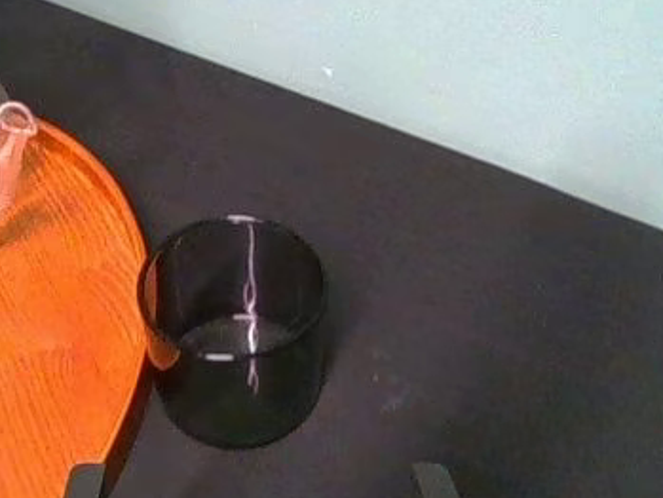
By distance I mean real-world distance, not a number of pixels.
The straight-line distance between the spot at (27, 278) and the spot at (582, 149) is 0.265 m.
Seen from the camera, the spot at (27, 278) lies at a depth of 0.321 m.
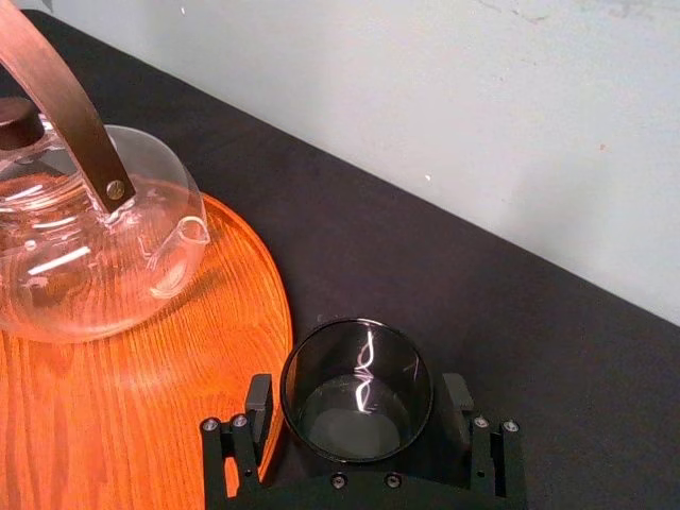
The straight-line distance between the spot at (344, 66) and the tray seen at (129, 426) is 0.286 m.
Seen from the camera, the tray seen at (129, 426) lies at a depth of 0.221 m.
